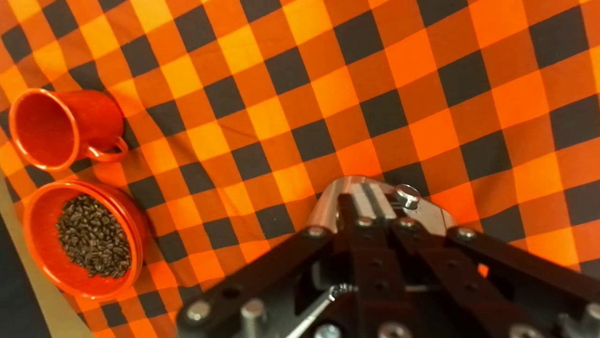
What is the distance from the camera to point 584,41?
0.316 meters

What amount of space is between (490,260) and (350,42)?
0.999 ft

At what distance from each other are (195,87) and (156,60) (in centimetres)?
5.9

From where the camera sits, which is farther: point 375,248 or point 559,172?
point 559,172

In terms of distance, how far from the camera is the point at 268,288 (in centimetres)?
9.4

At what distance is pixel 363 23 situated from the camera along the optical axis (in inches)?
14.07

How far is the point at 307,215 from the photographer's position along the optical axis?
43.6 centimetres

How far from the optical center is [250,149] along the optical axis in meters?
0.429

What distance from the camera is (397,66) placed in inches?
14.21

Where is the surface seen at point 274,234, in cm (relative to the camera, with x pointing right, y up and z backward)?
(-3.5, -8.5, -45.6)

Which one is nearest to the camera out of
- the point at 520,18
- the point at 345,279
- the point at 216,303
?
the point at 216,303

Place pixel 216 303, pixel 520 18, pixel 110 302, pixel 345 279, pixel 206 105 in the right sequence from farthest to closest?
pixel 110 302
pixel 206 105
pixel 520 18
pixel 345 279
pixel 216 303

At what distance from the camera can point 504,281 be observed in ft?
0.364

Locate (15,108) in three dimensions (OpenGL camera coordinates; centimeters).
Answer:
(-32.2, 7.0, -38.9)

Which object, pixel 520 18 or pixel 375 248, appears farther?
pixel 520 18

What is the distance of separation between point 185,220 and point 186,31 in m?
0.249

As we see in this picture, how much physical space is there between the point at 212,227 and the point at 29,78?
1.071ft

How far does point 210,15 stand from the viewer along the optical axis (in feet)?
1.292

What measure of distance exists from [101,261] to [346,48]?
1.421 ft

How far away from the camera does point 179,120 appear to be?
44.1 cm

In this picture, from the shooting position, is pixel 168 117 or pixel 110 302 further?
pixel 110 302

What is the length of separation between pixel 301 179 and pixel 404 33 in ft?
0.649

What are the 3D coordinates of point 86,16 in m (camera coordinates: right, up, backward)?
(-0.269, 0.193, -0.431)
